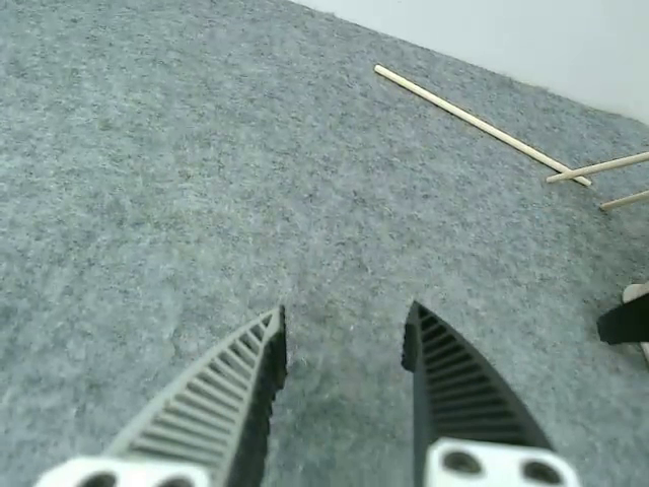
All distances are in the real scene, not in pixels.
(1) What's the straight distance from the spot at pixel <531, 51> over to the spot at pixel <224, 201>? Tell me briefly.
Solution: I get 0.339 metres.
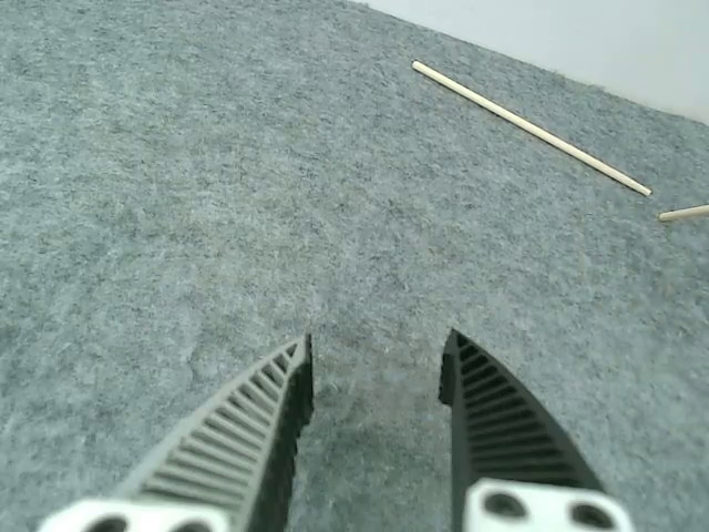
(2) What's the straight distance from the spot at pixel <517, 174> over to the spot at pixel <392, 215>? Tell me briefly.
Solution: I get 0.109 metres.
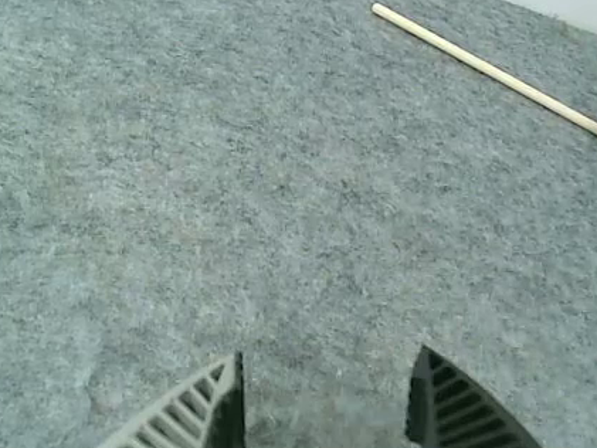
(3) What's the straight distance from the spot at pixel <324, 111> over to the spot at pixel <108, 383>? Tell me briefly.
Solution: I get 0.170 metres.
